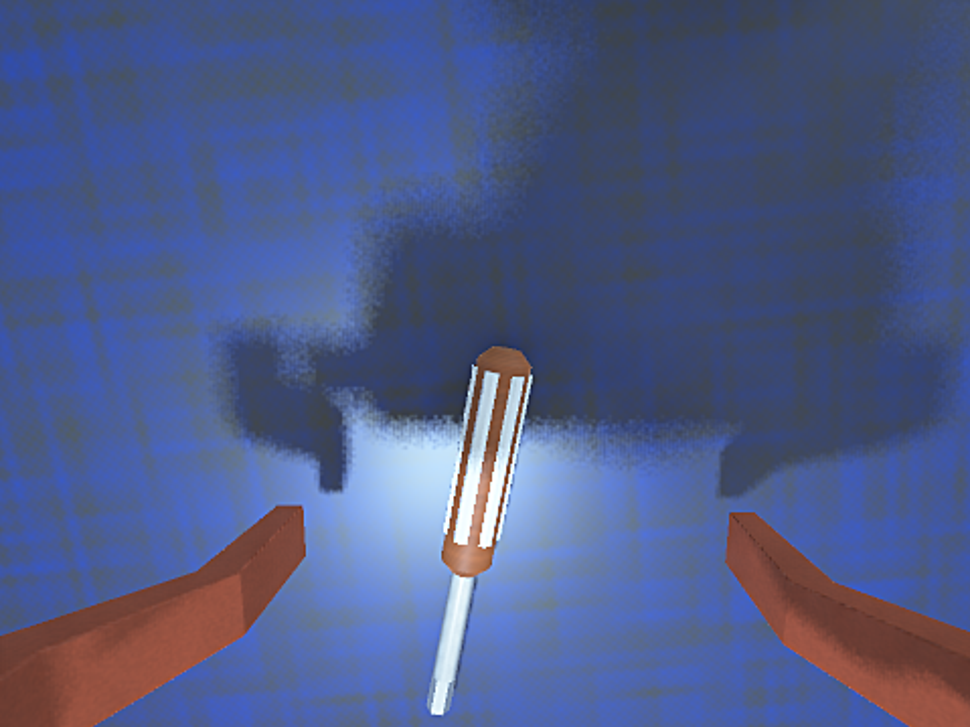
What left/right and up/down correction puts the spot at pixel [843, 187] dead ahead of the jaws (cm)? No need to be exact.
Answer:
8cm to the right and 8cm up
How much approach distance remains between the fingertips and the screwdriver (cm)? No need to be exact.
Answer:
About 1cm
How far ahead, along the approach direction, is the spot at pixel [94, 588] from the gripper fingers (cm)? No need to be exact.
Answer:
About 2cm
